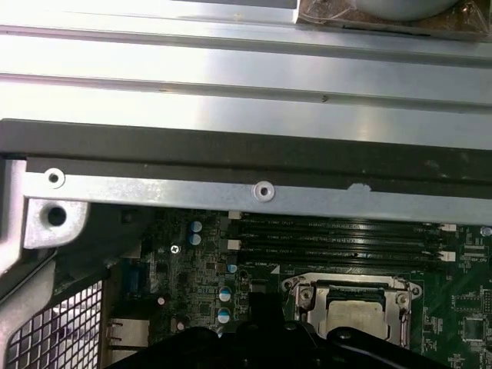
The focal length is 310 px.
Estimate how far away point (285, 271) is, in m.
0.219
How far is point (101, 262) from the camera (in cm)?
14.0
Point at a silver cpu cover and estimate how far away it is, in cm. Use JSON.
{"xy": [371, 304], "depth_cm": 21.2}
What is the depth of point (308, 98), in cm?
25.5
